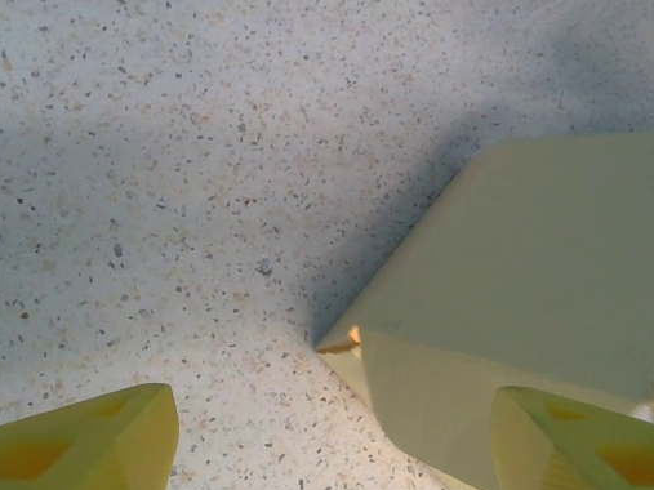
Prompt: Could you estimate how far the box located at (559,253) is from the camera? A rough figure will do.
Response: 19 cm

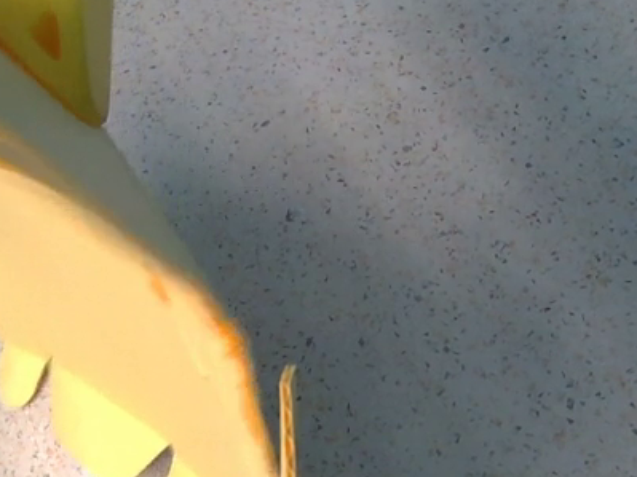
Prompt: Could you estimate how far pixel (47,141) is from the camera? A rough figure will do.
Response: 10 cm

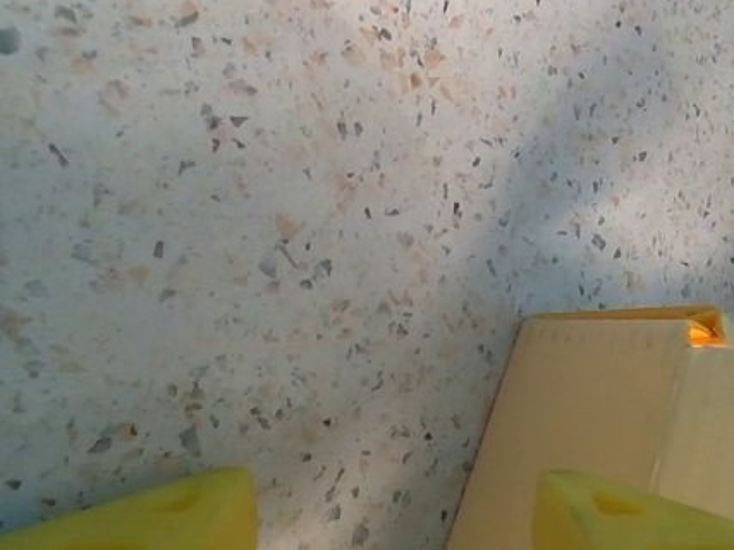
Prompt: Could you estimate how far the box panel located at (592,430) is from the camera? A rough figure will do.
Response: 11 cm

